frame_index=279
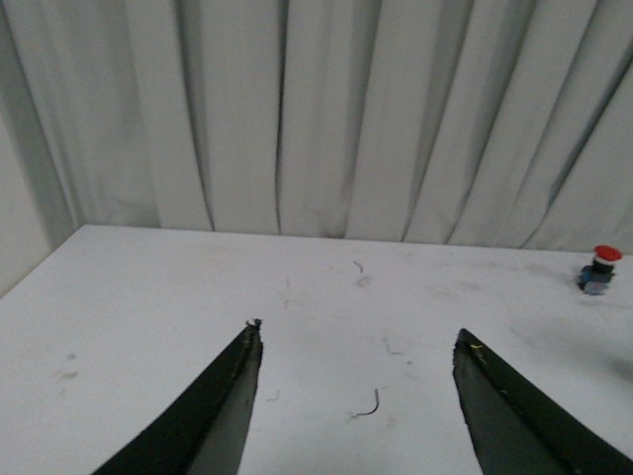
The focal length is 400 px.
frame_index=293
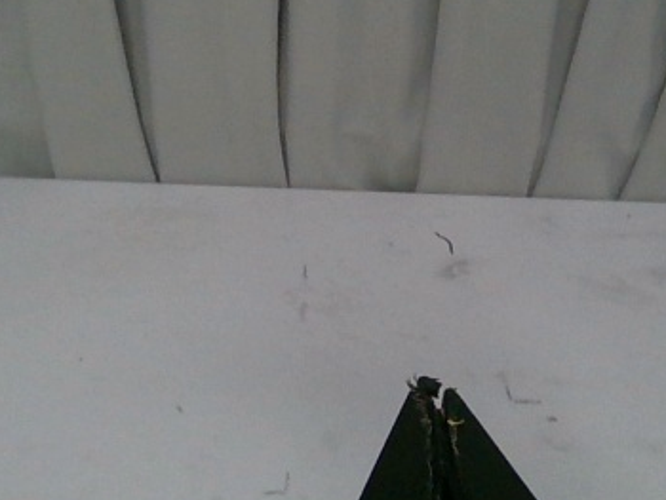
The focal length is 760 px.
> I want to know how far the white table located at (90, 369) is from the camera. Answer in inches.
19.7
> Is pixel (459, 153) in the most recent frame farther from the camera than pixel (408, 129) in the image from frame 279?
Yes.
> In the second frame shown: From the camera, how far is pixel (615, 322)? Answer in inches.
21.7
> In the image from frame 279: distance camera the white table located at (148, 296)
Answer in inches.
22.5
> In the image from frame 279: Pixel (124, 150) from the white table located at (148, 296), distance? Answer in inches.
9.6
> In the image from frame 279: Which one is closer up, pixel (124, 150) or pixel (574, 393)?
pixel (574, 393)
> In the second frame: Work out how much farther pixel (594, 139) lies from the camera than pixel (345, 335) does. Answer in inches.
4.8
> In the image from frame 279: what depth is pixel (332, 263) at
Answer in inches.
26.1
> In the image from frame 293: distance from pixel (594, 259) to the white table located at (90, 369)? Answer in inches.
15.7
